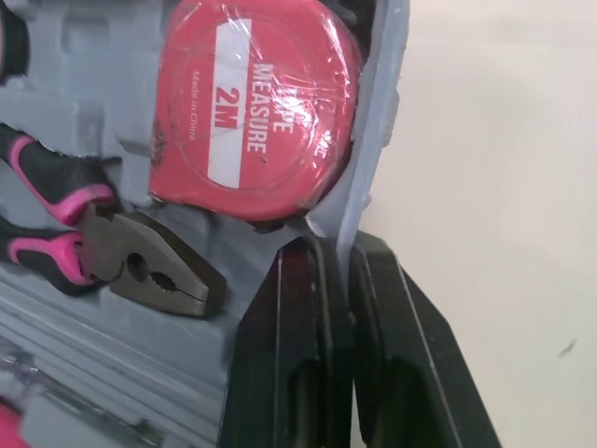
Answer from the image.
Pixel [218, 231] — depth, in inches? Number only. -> 4.6
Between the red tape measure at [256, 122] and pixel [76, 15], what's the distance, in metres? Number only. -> 0.107
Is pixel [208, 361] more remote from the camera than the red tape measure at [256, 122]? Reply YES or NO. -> YES.
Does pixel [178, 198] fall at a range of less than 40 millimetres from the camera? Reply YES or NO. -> NO.
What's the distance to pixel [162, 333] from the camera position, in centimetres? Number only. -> 11.4
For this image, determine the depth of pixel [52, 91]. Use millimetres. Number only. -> 138
